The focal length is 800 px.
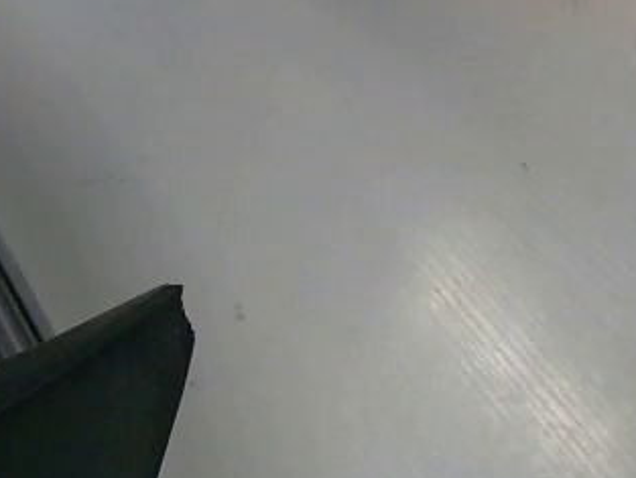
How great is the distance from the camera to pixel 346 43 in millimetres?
458

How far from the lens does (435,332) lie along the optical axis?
371 mm

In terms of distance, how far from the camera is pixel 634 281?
0.347 metres

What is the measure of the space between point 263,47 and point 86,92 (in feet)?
0.376

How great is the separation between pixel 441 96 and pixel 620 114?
0.095m

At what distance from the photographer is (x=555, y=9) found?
0.420 m

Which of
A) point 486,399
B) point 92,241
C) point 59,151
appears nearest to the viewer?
point 486,399

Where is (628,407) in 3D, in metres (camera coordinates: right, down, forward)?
(0.132, 0.072, 0.327)

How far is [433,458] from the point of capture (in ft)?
1.144

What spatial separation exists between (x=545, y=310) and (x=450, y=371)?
0.052 metres

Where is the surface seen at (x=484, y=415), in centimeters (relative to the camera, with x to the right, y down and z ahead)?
(7.3, 7.8, 34.8)

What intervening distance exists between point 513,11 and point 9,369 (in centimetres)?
38.0

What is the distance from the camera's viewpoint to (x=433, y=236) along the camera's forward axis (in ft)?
1.282

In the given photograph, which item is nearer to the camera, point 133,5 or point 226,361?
point 226,361

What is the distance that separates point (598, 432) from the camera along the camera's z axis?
32.8 cm

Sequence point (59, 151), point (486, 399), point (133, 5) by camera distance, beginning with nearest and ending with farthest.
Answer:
point (486, 399), point (59, 151), point (133, 5)

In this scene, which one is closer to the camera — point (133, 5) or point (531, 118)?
point (531, 118)

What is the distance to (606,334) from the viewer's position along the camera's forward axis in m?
0.342

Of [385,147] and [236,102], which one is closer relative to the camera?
[385,147]

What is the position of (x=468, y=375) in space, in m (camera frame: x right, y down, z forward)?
(0.068, 0.062, 0.357)

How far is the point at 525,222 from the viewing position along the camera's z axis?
377 millimetres

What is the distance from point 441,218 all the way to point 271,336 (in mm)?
101

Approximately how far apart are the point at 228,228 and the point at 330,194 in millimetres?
57
